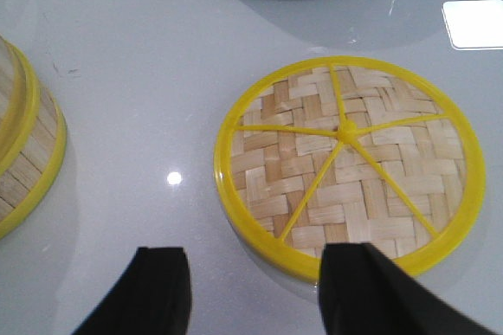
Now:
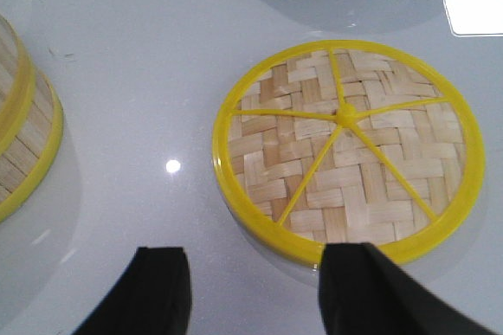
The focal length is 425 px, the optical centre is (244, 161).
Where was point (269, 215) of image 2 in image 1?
[271, 230]
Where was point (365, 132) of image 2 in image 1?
[366, 148]
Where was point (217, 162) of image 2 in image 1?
[219, 176]
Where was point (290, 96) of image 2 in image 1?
[291, 112]
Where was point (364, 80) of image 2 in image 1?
[365, 97]
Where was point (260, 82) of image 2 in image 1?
[261, 98]
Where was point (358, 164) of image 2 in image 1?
[360, 181]
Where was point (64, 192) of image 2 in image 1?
[67, 207]
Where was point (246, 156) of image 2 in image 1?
[248, 171]
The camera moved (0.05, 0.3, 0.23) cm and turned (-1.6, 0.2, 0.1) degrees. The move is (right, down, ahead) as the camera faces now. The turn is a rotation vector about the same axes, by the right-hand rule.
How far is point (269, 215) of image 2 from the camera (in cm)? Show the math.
In image 1: (271, 230)
Lens distortion: small
With the camera's turn undone = (271, 230) rotated by (1.6, -0.2, -0.1) degrees = (270, 218)
Disparity in y = 218 - 215 = 3 px, too small to triangulate
Depth by eye ~ 32.2 cm
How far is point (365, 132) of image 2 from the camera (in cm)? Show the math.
In image 1: (366, 148)
Lens distortion: small
With the camera's turn undone = (366, 148) rotated by (1.6, -0.2, -0.1) degrees = (365, 136)
Disparity in y = 136 - 132 = 4 px, too small to triangulate
Depth by eye ~ 33.3 cm
